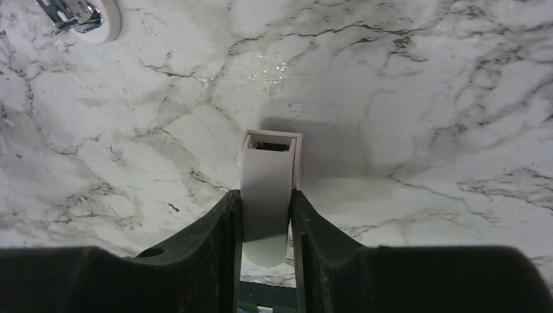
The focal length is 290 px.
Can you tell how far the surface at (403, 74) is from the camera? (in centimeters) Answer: about 11.6 cm
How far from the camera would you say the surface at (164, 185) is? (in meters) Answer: about 0.203 m
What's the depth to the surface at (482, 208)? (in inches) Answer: about 5.7 in
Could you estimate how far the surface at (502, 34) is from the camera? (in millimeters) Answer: about 99 mm
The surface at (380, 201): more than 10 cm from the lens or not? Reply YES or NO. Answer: YES
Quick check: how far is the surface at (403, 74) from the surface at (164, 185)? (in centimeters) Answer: about 16.6 cm
